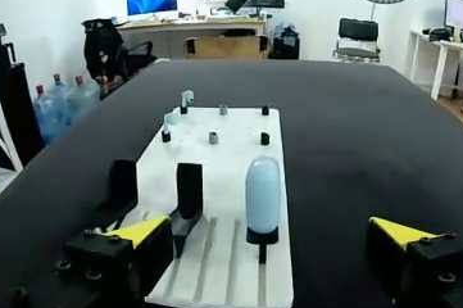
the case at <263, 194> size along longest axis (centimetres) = 5.9
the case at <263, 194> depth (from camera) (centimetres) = 16.5
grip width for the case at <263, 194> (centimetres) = 2.2
